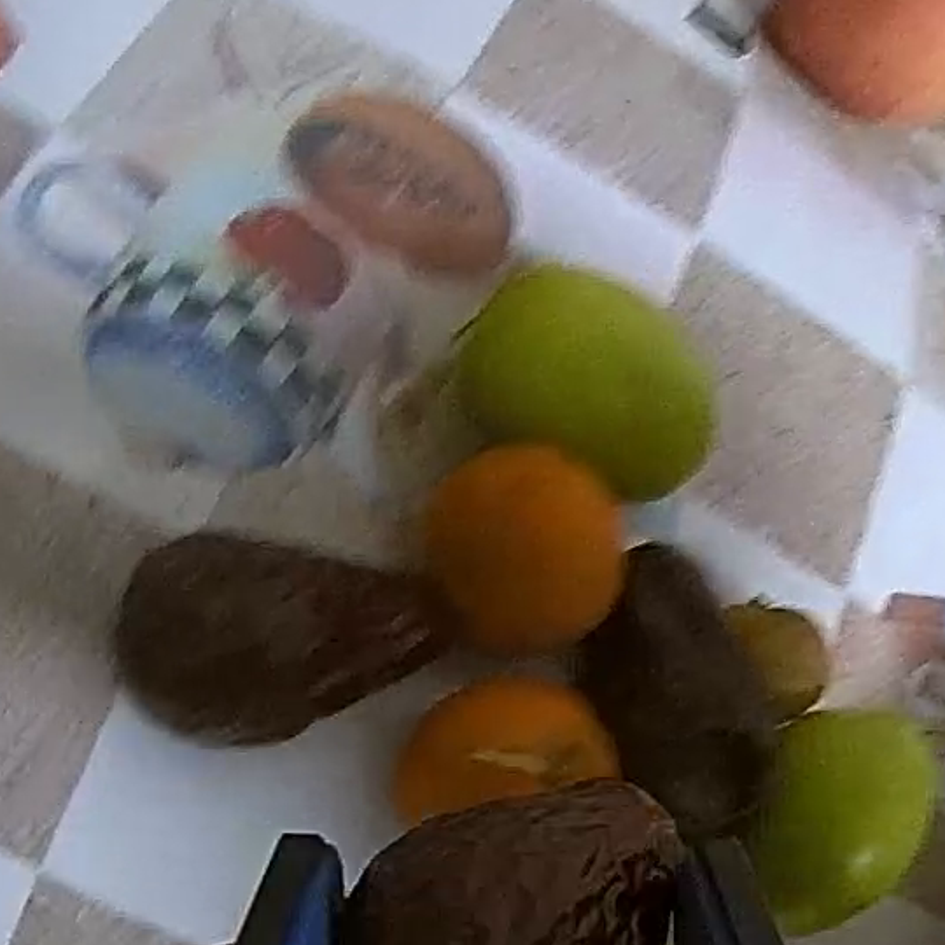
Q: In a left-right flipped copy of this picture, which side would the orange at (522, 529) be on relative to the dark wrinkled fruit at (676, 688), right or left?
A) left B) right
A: B
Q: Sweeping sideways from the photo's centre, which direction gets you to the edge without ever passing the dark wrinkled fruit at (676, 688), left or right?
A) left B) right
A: A
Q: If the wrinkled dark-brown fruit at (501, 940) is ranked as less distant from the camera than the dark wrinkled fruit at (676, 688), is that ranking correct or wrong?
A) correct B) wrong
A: A
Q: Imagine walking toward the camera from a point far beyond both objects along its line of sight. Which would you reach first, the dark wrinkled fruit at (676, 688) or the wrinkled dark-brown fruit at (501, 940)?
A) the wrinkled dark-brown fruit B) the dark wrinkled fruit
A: B
